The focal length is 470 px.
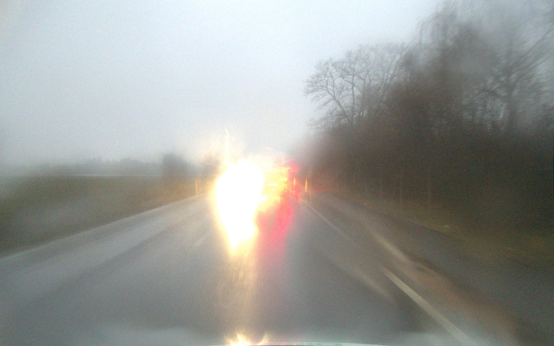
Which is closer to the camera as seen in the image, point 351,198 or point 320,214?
point 320,214

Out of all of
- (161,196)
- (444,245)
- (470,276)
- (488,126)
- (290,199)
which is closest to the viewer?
(470,276)

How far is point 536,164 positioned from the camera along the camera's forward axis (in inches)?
573

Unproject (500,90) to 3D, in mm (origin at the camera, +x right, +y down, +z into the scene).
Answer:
(8817, -3068, 18783)

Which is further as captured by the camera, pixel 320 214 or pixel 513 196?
pixel 320 214

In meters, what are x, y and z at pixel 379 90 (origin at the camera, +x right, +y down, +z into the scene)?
(6.39, -4.95, 30.42)

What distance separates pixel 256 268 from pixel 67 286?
108 inches

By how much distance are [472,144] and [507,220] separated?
9.21 feet

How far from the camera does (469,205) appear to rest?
20.5 metres

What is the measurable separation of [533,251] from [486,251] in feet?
3.76

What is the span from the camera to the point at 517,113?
19.4m

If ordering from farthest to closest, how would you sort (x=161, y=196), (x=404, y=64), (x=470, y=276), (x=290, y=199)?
(x=161, y=196)
(x=404, y=64)
(x=290, y=199)
(x=470, y=276)

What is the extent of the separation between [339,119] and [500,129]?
18439mm

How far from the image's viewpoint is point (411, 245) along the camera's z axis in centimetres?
1030

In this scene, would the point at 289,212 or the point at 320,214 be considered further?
the point at 289,212

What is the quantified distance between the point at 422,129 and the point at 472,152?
3.79 metres

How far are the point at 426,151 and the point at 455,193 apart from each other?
3.43 m

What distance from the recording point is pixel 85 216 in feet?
54.2

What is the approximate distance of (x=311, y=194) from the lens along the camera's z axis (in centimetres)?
3674

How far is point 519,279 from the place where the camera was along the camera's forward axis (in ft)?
26.0

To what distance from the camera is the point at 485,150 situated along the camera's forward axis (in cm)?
1918

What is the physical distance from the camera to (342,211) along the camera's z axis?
1911 cm

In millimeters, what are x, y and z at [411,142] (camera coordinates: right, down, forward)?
(6809, -1397, 24419)
